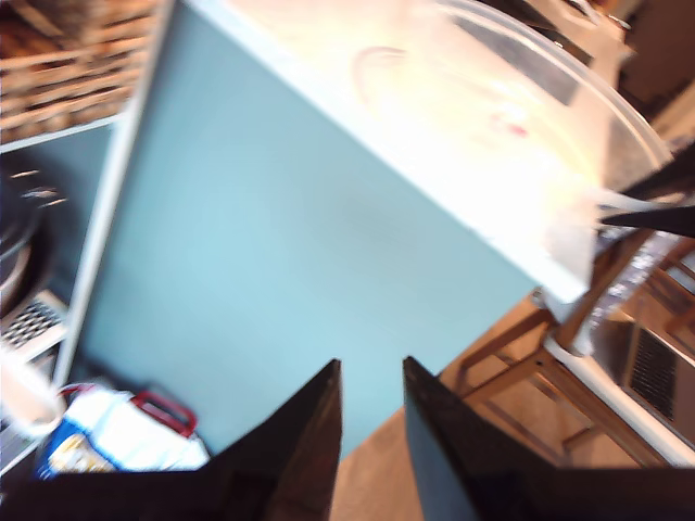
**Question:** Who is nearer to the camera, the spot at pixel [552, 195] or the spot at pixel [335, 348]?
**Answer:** the spot at pixel [552, 195]

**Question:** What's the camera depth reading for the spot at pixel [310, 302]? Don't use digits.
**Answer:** fifty-two centimetres

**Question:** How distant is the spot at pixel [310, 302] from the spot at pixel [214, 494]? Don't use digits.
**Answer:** forty-seven centimetres

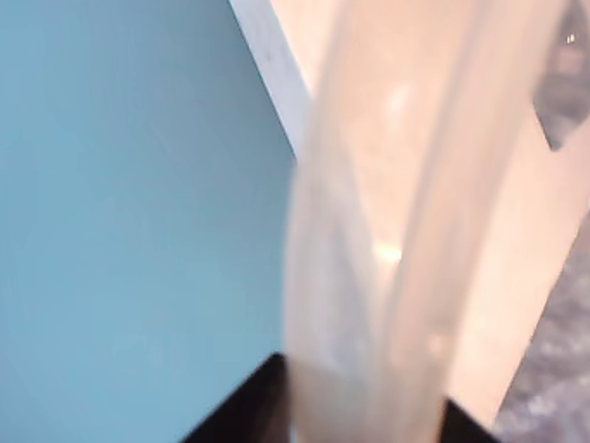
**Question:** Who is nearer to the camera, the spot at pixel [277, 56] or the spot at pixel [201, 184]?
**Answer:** the spot at pixel [277, 56]

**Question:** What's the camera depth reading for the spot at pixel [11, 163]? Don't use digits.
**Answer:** forty-six centimetres

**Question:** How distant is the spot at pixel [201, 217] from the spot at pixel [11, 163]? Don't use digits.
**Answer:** thirteen centimetres

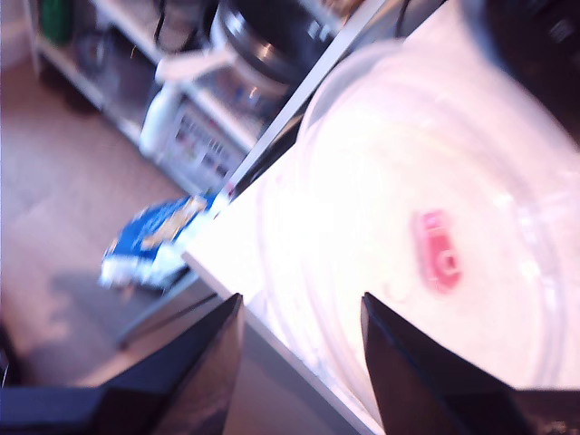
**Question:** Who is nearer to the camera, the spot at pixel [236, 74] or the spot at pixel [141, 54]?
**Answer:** the spot at pixel [236, 74]

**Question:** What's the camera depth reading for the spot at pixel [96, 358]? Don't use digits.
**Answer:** eighty-four centimetres

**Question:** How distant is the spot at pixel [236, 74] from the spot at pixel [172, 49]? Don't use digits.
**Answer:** seventeen centimetres

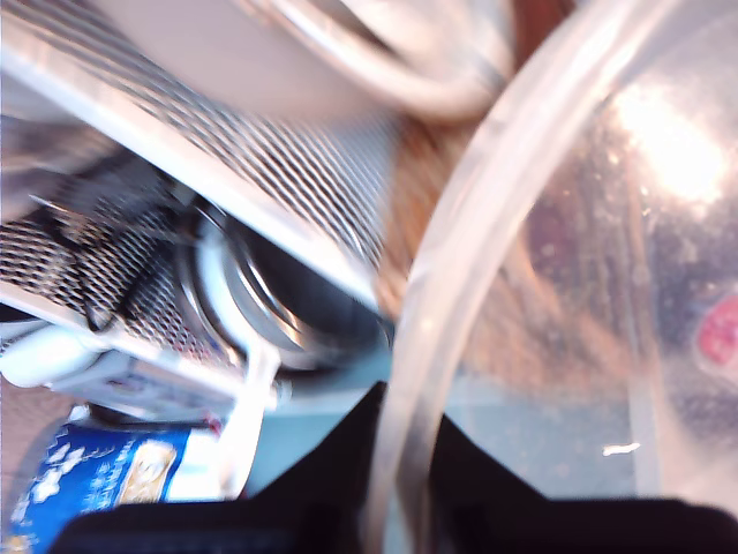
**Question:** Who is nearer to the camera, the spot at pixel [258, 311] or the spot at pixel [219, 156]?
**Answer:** the spot at pixel [219, 156]

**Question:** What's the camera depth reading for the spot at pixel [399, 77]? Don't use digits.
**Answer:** twenty-one centimetres

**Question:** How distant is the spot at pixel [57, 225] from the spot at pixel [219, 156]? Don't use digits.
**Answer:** thirty-one centimetres

